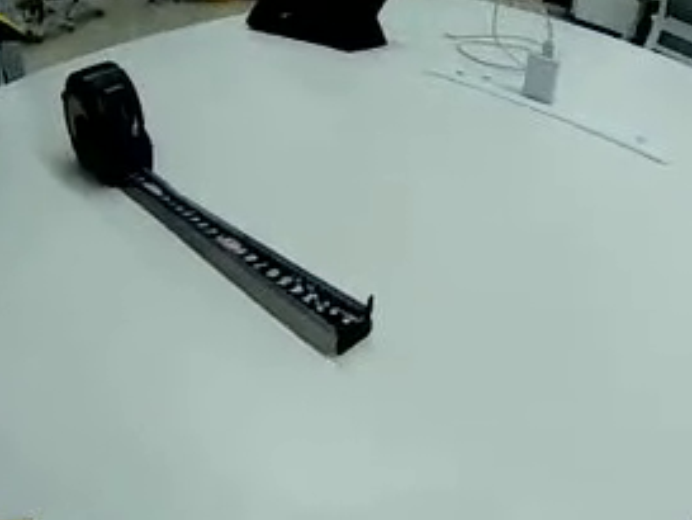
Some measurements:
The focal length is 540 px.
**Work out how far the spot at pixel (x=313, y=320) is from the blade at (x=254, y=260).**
61 millimeters.

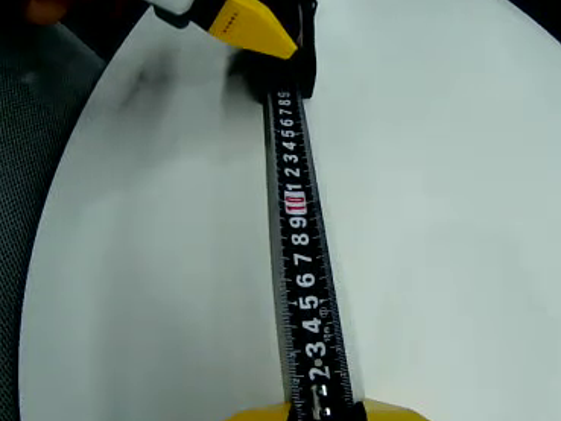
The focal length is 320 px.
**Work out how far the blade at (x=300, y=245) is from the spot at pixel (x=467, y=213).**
95 millimeters.

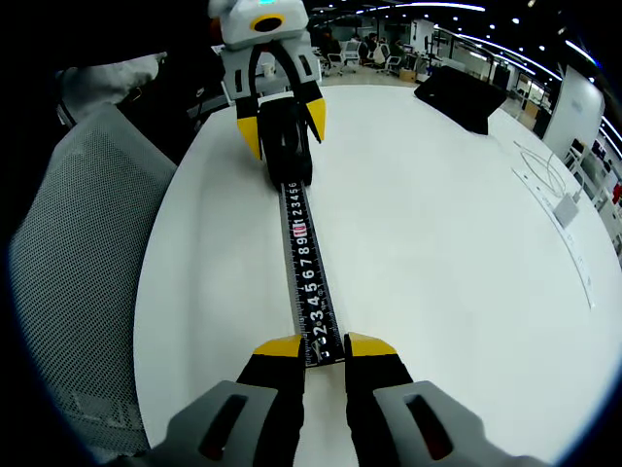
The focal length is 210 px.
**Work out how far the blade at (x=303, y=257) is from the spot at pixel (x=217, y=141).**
305 millimeters.

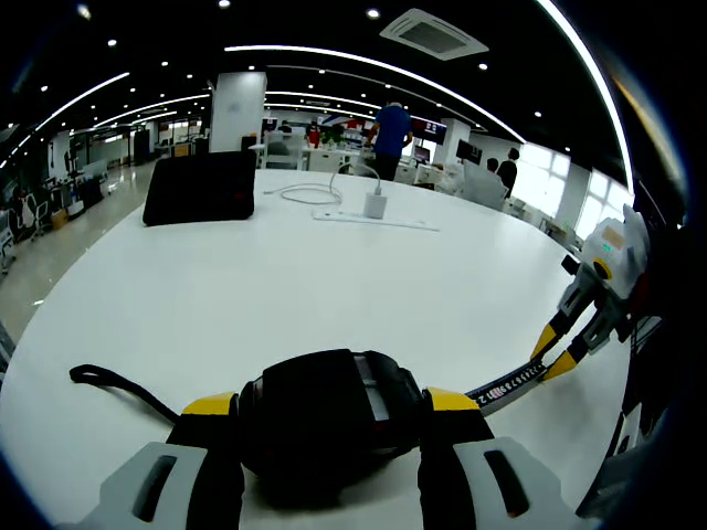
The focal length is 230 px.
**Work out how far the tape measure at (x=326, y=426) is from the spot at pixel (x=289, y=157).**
3084 millimeters.

